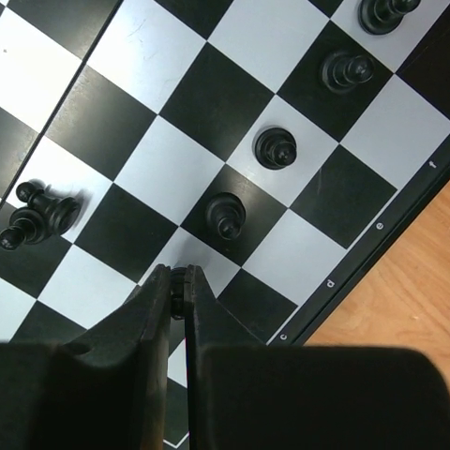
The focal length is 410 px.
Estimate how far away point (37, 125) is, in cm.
15.2
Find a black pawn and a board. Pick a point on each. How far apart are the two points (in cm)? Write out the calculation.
Black pawn: at (275, 142), depth ≈ 14.5 cm
Board: at (110, 98), depth ≈ 15.0 cm
Offset in the image plane ≈ 6.3 cm
Depth offset = 15.0 - 14.5 = 0.5 cm
Total distance = √(offset in the image plane² + depth offset²) = √(6.3² + 0.5²) = 6.3 cm
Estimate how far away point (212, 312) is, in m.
0.10
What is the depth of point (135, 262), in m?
0.17
